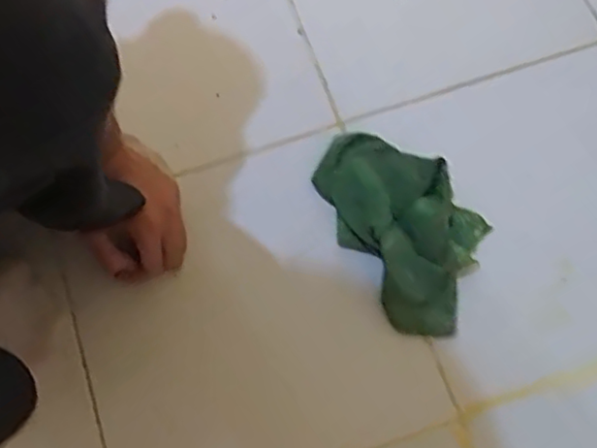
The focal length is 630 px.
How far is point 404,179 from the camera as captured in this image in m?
0.571

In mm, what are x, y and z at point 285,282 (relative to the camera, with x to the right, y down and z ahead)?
(-14, 64, 693)

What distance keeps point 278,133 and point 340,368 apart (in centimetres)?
25.5

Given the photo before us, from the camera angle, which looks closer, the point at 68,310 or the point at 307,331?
the point at 68,310

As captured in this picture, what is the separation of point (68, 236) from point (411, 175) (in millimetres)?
321

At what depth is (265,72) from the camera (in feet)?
2.111

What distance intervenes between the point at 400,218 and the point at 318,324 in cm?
17.8

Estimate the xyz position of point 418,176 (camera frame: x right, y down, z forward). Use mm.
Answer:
(108, -43, 572)

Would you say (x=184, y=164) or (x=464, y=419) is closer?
(x=464, y=419)

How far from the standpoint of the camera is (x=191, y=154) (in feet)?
2.022

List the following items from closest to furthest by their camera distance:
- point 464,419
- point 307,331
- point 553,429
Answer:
point 464,419 → point 553,429 → point 307,331

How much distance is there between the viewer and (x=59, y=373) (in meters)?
0.540

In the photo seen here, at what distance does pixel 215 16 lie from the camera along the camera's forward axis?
66.5 cm

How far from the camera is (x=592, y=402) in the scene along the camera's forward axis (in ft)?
1.967

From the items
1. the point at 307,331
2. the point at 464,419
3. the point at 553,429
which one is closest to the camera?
the point at 464,419

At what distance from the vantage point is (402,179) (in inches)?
22.52

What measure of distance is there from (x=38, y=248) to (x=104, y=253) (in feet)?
0.231

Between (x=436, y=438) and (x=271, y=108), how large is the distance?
1.128 ft

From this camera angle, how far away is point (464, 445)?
53.6 centimetres

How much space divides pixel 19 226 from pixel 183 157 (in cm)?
16.2

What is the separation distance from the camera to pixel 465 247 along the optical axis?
576mm

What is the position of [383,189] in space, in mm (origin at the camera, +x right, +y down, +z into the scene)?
(75, -31, 563)

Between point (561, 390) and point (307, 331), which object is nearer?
point (561, 390)
